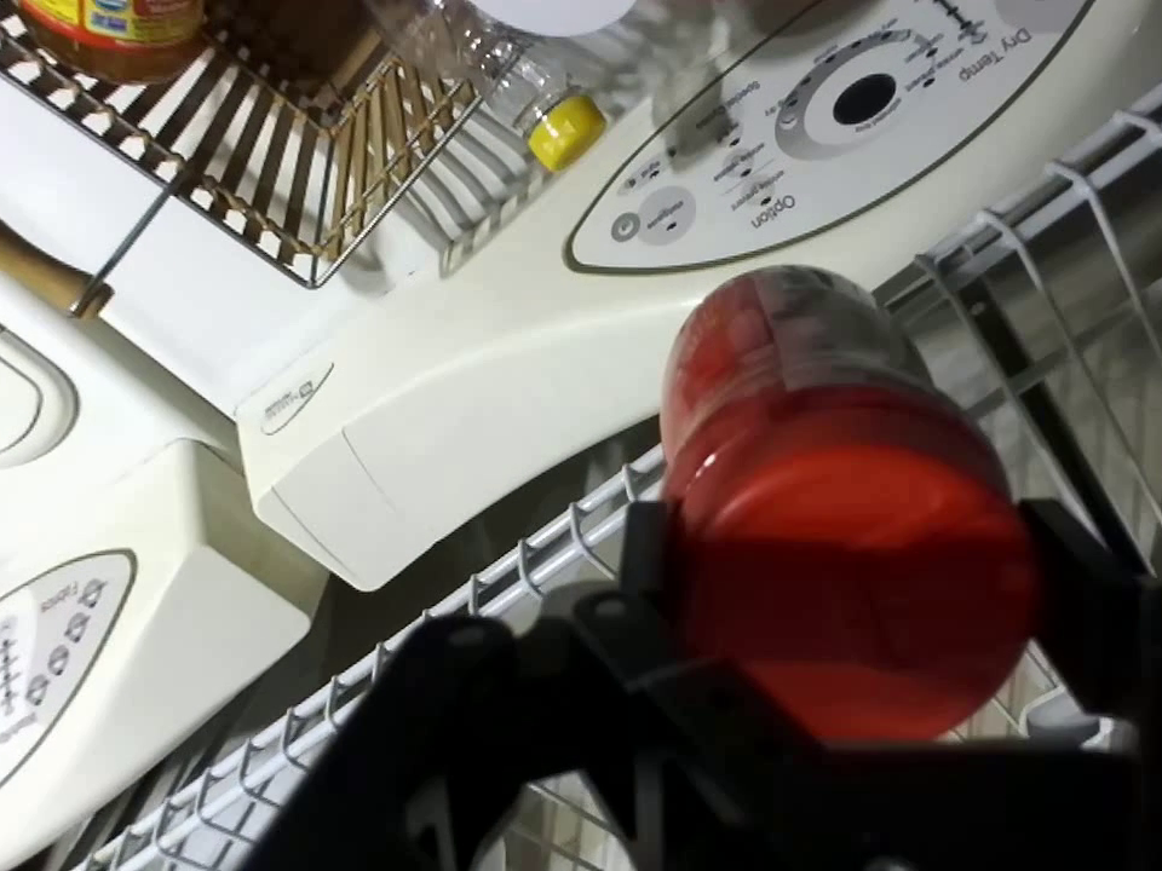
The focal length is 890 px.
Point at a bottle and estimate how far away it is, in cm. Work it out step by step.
Position in the image: (851, 572)
Endpoints: (671, 509), (1009, 498)
Size in the image = √((1009 - 671)² + (509 - 498)²) = 338 px
Actual size ≈ 5.6 cm
Depth = focal length × actual size / size in the image = 890 × 5.6 / 338 = 14.7 cm
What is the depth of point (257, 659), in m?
0.591
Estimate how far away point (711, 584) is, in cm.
14.6
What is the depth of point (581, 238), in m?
0.510
